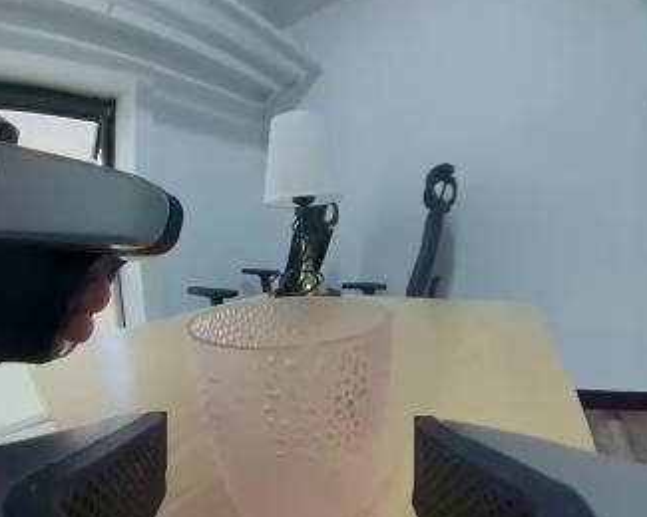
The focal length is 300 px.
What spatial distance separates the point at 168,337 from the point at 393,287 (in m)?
1.372

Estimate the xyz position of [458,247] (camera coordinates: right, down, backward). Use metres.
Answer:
(0.669, -0.057, -1.455)

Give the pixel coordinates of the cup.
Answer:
[291,424]

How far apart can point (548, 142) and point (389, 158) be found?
78.5cm

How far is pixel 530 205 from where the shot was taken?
4.181 ft

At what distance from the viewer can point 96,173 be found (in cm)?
7.6

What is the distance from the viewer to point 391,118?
5.173ft

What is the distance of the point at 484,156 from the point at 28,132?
7.345 feet

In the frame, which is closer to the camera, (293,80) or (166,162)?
(166,162)

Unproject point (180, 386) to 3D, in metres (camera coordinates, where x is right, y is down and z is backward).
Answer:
(-0.135, 0.124, -0.252)

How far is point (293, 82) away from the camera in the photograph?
1.878 m

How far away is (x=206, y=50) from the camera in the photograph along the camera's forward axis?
1.431 meters

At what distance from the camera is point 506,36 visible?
123.2cm

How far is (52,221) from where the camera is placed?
0.214ft

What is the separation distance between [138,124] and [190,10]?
607mm

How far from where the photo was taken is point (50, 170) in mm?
64

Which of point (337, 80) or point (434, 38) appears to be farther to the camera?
point (337, 80)

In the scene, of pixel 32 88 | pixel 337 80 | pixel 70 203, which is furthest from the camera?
pixel 337 80
